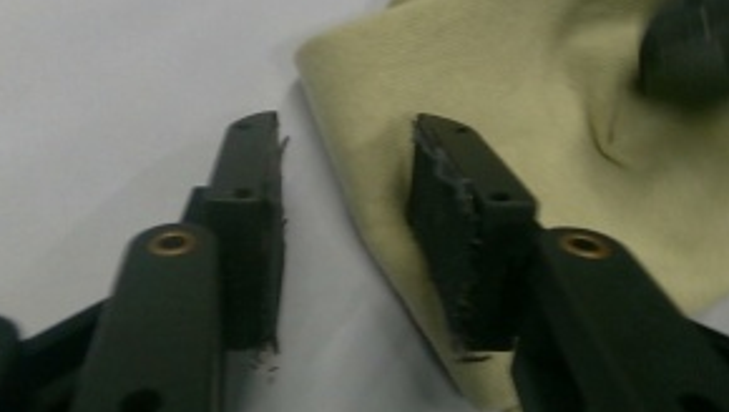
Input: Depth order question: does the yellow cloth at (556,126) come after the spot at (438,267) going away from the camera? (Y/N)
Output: Y.
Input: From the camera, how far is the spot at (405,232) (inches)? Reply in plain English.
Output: Approximately 3.9in.
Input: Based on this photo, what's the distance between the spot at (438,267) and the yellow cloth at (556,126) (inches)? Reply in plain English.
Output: The distance is about 1.7in.
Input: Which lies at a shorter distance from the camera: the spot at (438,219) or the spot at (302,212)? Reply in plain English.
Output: It's the spot at (438,219).
